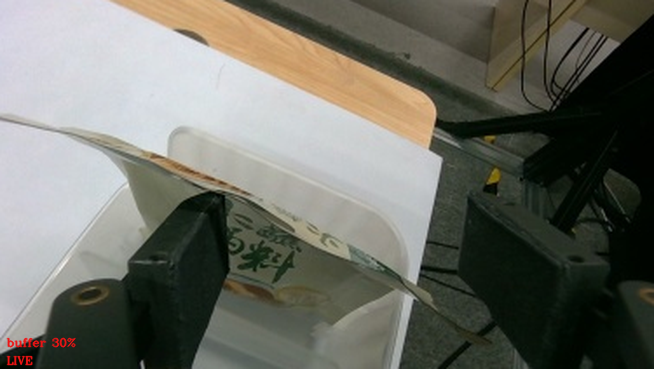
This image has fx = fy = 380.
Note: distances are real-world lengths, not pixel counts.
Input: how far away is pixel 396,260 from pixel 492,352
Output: 93.7 cm
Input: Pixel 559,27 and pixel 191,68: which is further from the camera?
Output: Pixel 559,27
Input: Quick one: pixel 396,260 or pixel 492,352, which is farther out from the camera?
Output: Pixel 492,352
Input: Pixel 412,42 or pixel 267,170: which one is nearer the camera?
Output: Pixel 267,170
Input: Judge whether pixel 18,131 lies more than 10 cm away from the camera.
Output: Yep
